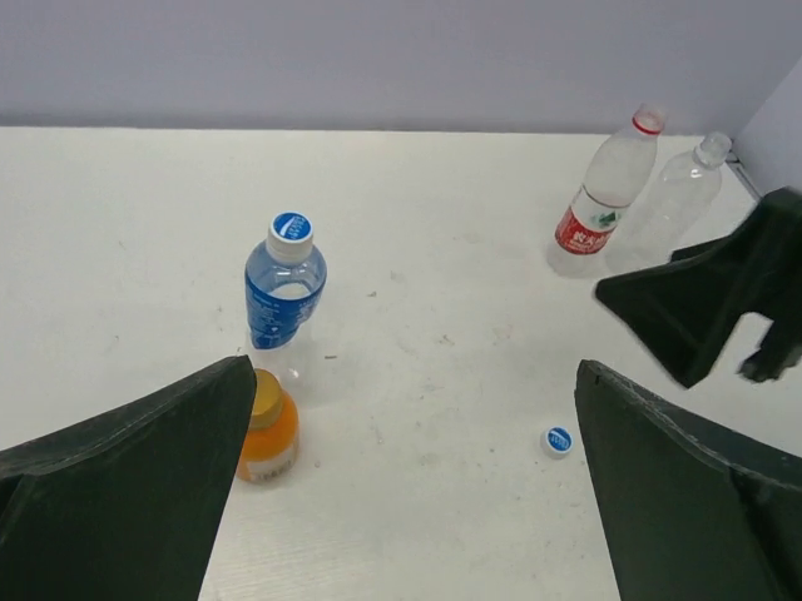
Coming at the orange-gold cap at (267, 410) from the side opposite the gripper: is that from the right or left in the image? left
If a wipe transition reveals the image starting from the left edge, is the gripper revealed before or after the small orange bottle at (270, 443)? after
Suppose the planner flips the frame vertically. Which side, right or left, holds the small orange bottle at (270, 443)? left
In a 180-degree rotated copy of this photo, is the gripper to the right of the orange-gold cap at (267, 410)? no
Would tapping the blue-and-white bottle cap at (558, 443) from the left move it closer to the middle of the image? no
